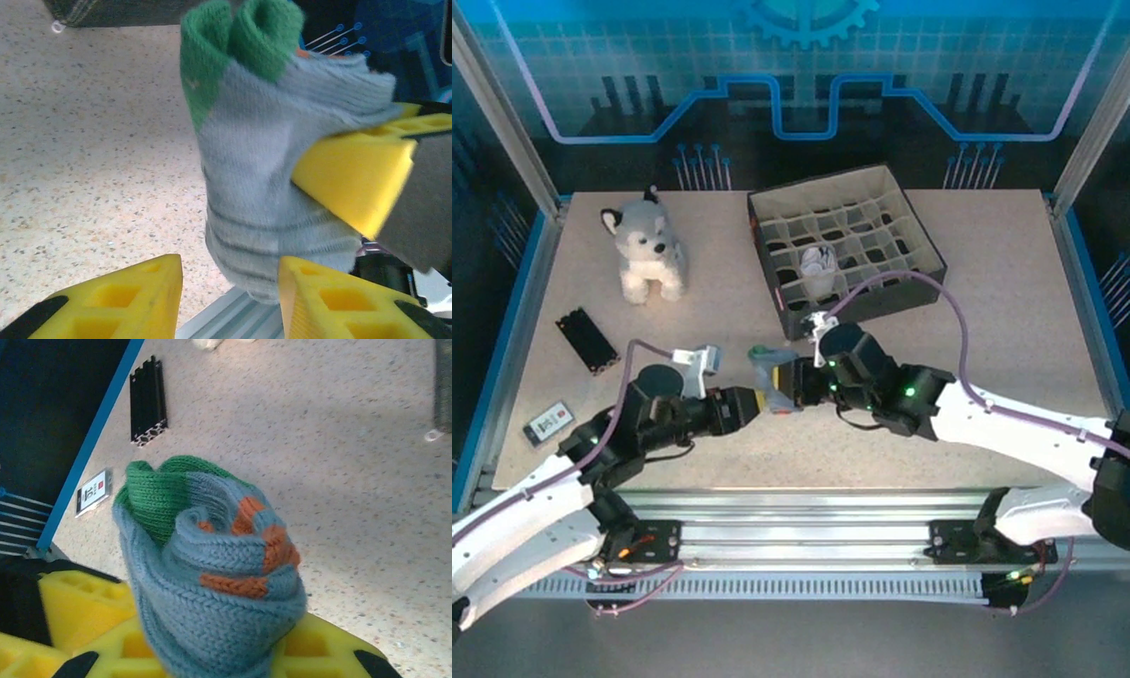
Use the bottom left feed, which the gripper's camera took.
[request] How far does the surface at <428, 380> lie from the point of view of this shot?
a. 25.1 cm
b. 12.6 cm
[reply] a. 25.1 cm
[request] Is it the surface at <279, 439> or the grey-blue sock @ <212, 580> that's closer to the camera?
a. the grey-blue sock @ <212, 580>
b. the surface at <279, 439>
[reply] a. the grey-blue sock @ <212, 580>
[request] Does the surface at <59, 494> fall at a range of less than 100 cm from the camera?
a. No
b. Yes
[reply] b. Yes
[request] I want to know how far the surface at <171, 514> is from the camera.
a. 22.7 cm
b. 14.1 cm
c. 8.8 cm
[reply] c. 8.8 cm
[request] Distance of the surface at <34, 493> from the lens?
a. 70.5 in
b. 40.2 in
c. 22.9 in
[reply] c. 22.9 in
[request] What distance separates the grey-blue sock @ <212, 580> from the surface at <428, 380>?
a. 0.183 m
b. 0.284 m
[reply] b. 0.284 m
